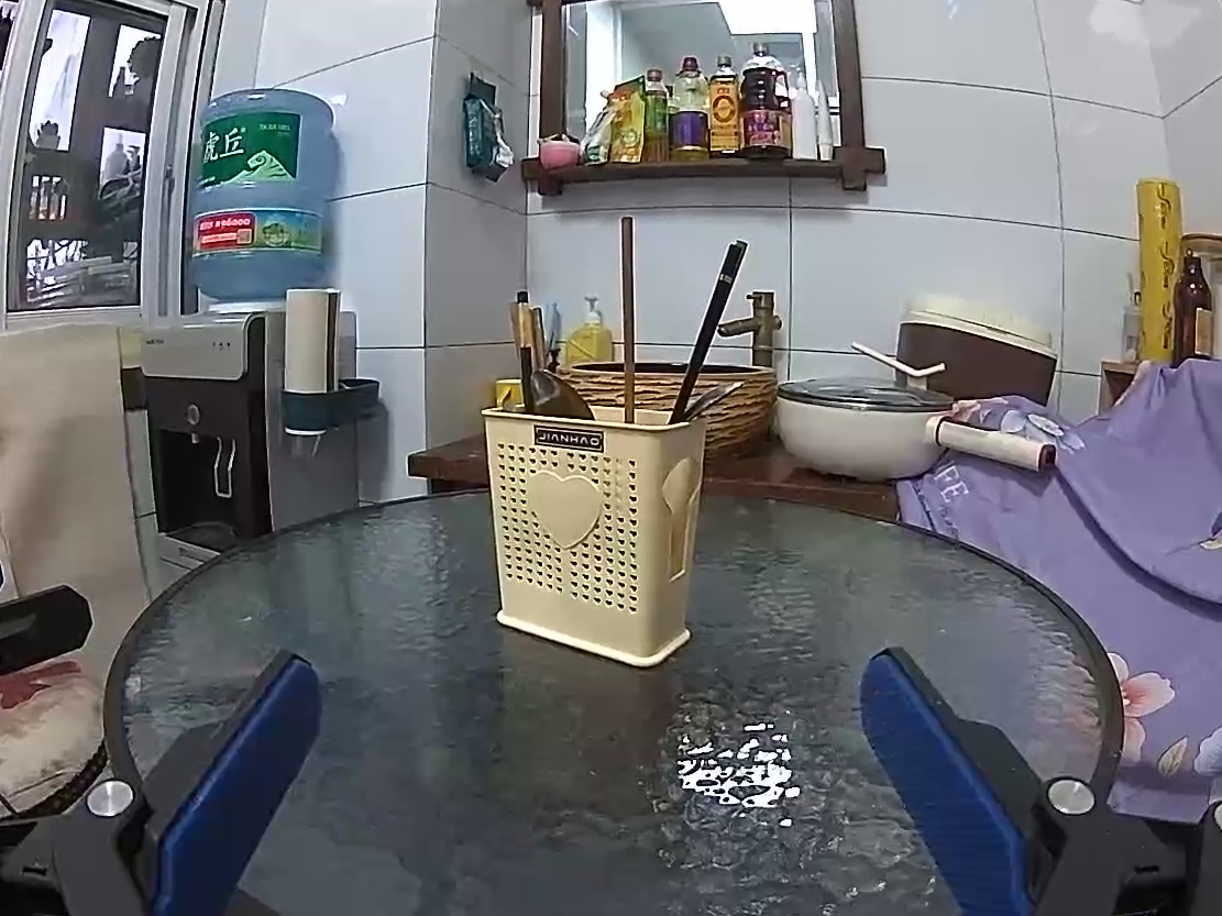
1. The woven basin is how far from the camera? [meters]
1.053 m
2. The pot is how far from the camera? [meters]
0.880 m
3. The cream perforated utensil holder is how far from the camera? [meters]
0.419 m
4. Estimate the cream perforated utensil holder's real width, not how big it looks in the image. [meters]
0.136 m
